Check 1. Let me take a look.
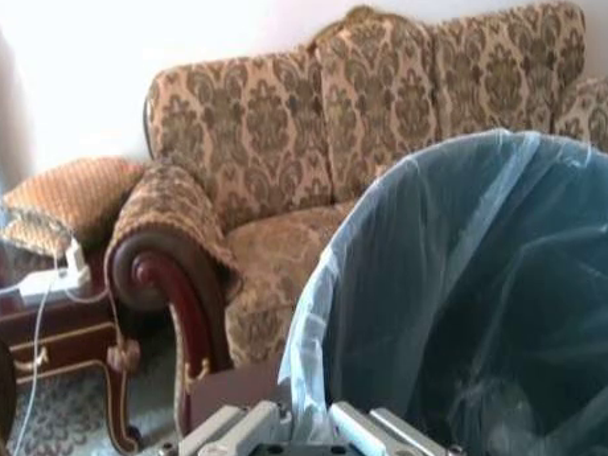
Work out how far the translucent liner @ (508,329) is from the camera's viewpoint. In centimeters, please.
Maybe 31 centimetres.
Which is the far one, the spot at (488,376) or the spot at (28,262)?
My answer is the spot at (28,262).
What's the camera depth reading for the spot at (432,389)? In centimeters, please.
31 centimetres.
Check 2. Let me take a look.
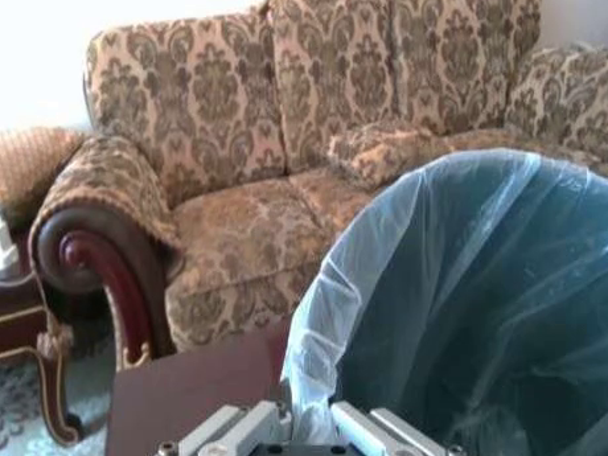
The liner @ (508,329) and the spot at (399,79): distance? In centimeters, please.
Roughly 177 centimetres.
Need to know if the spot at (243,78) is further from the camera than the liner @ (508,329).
Yes
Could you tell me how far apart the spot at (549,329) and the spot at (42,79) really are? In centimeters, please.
Close to 206 centimetres.
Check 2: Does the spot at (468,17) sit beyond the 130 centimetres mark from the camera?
Yes
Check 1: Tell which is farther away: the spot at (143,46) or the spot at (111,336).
the spot at (143,46)
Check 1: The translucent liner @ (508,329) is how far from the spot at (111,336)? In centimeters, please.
Roughly 132 centimetres in a straight line.
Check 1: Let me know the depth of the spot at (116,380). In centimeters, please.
Roughly 140 centimetres.
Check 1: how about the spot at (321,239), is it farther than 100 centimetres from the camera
Yes
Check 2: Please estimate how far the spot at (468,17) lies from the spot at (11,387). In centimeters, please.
About 224 centimetres, straight-line.
